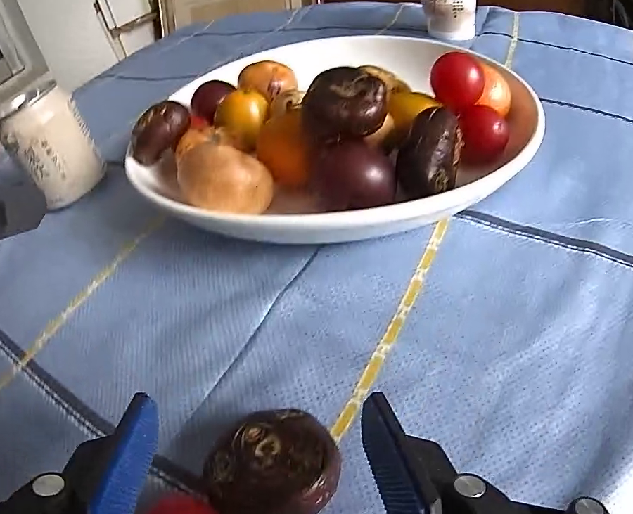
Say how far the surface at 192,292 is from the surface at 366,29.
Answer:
16.6 inches or so.
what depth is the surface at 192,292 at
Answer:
Roughly 8.0 inches.
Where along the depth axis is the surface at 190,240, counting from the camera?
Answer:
Roughly 9.1 inches from the viewpoint.
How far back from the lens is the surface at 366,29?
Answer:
18.8 inches, roughly.
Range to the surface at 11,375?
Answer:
The camera is 7.1 inches from the surface at 11,375.
